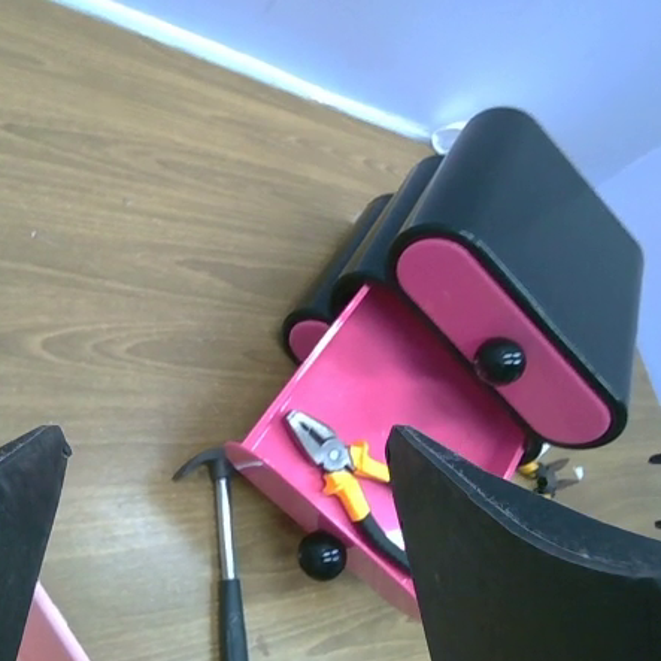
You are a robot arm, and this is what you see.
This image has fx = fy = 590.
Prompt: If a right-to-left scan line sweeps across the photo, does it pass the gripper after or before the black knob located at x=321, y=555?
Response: After.

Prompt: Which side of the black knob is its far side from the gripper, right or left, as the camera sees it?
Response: Right.

